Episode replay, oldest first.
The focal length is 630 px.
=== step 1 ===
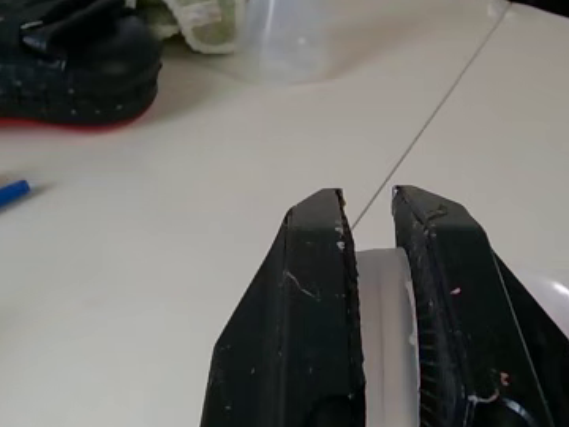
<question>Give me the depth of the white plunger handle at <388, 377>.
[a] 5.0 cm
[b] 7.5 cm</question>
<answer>b</answer>
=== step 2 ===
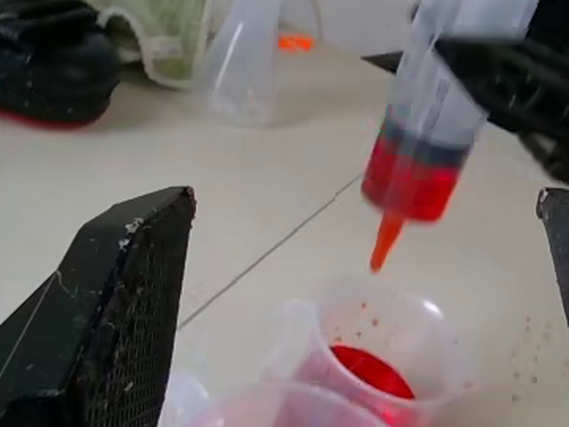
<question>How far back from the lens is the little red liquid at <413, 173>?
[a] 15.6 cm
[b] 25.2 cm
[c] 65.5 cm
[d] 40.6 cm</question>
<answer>b</answer>
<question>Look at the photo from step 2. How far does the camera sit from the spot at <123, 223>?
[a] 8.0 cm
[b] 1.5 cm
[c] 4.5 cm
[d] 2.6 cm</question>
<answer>a</answer>
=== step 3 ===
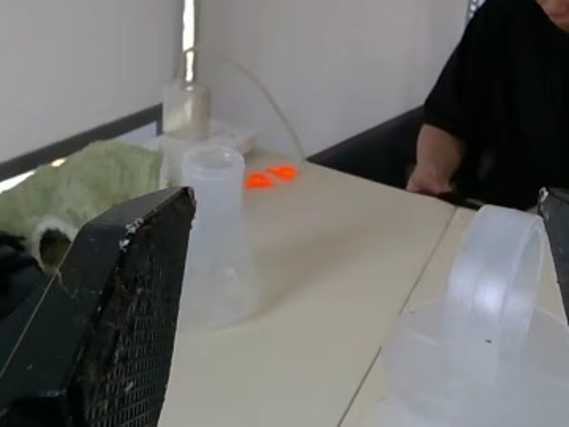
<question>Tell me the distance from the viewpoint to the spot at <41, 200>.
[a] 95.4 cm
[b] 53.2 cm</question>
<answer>b</answer>
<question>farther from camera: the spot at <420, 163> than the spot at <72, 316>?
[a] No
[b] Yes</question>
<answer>b</answer>
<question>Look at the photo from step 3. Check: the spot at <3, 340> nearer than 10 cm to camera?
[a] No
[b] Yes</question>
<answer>b</answer>
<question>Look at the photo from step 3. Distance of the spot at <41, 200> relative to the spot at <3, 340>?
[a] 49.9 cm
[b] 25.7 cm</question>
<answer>a</answer>
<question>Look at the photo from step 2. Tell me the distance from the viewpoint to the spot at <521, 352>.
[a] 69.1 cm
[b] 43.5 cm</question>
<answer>b</answer>
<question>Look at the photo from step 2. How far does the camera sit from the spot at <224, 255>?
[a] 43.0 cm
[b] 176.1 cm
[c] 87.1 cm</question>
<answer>a</answer>
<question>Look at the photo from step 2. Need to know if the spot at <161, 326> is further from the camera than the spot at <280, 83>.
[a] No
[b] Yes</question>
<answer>a</answer>
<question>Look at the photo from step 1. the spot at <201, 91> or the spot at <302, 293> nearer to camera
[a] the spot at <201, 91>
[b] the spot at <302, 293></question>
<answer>b</answer>
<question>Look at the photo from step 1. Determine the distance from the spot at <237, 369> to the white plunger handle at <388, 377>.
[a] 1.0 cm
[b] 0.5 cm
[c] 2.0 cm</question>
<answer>c</answer>
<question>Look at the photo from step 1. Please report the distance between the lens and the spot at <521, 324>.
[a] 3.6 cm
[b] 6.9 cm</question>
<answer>b</answer>
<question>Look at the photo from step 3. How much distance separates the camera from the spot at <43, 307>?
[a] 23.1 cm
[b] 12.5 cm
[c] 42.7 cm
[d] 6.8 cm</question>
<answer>d</answer>
